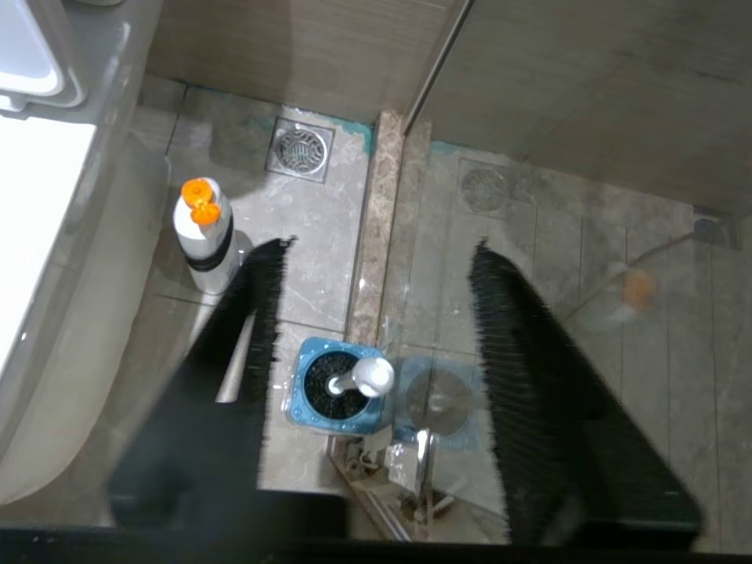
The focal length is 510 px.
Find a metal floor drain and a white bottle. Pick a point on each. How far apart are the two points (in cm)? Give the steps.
Metal floor drain: pixel (301, 142), depth ≈ 85.4 cm
White bottle: pixel (204, 214), depth ≈ 51.0 cm
Difference across the image ≈ 18.4 cm
Depth difference = 85.4 - 51.0 = 34.4 cm
Straight-line distance = √(difference across the image² + depth difference²) = √(18.4² + 34.4²) = 39.0 cm
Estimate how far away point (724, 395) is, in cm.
80.7
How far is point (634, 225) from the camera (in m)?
0.880
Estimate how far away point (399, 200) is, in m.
0.793
